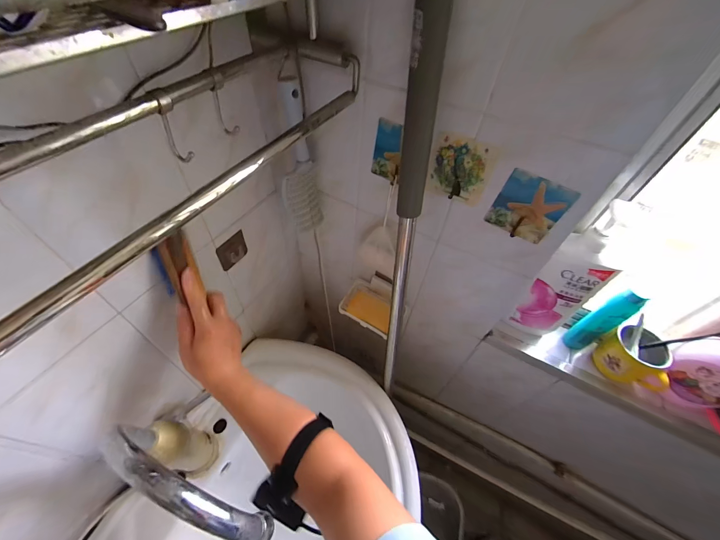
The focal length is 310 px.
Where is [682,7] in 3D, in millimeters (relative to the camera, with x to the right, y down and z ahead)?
(239, -195, 226)

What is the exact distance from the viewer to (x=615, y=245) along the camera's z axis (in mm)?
930

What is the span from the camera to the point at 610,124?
0.294 meters

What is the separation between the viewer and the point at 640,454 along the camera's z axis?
0.662 metres

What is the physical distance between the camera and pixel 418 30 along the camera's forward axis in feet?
0.931

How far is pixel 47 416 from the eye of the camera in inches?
13.95

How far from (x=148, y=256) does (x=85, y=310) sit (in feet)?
0.283

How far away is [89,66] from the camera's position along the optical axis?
0.258 m

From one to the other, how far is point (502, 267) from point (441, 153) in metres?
0.207

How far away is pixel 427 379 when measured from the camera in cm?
90.6

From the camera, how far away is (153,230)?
214 millimetres

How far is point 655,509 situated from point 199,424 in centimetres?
111.1

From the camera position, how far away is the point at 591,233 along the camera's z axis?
1.420 ft

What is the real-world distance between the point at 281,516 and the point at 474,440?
0.817 metres

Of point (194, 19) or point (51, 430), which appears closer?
point (194, 19)

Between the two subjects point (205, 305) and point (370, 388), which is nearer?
point (205, 305)

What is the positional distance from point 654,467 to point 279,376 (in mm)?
835

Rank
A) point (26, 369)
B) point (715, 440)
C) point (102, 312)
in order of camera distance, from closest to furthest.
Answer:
point (26, 369) → point (102, 312) → point (715, 440)

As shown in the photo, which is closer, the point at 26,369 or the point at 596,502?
the point at 26,369

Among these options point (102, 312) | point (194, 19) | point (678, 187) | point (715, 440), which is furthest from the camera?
point (678, 187)

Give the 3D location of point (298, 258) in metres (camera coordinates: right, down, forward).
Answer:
(-0.148, -0.027, 0.743)

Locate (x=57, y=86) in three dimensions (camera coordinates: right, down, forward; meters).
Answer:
(-0.242, -0.146, 0.244)

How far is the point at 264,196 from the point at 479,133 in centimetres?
34.8
